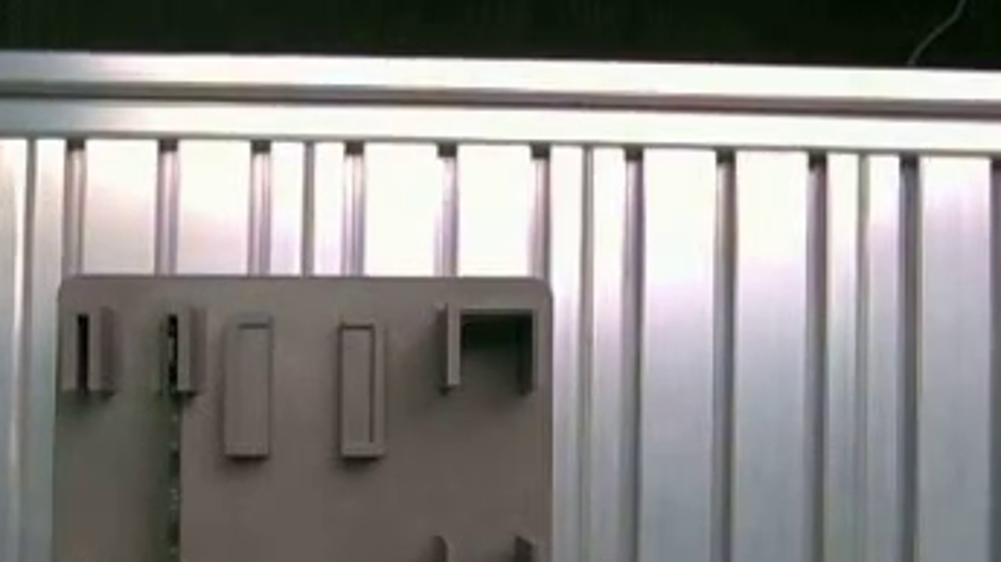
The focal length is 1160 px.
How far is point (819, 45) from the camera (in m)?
1.33
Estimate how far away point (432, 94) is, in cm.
49.1
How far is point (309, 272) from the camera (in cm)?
48.8
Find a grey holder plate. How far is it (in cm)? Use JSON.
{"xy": [304, 543], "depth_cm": 47.5}
